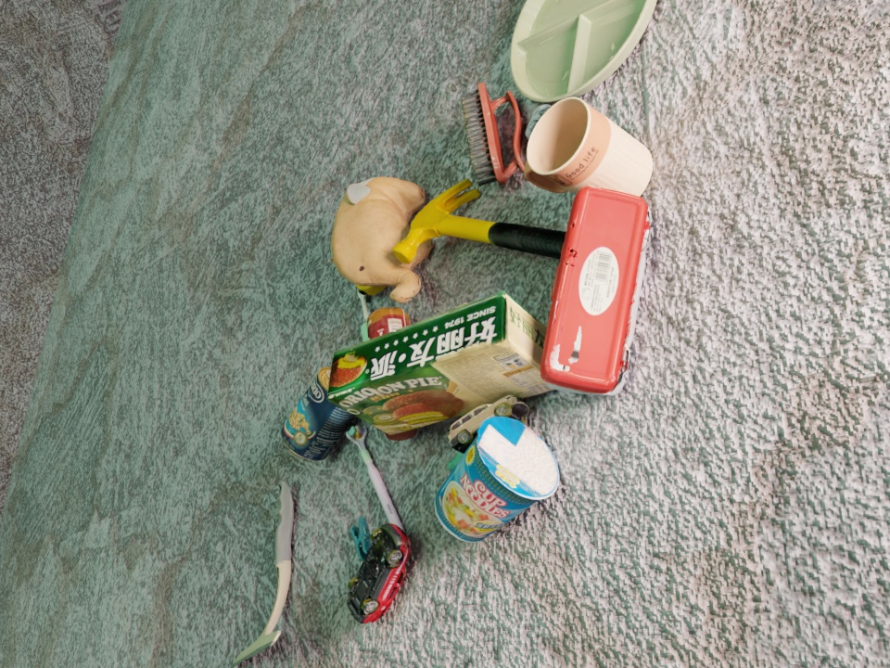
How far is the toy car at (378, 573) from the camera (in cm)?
99.1
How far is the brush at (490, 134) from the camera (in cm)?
105.4
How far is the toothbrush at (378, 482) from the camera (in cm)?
107.5
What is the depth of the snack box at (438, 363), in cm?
91.6
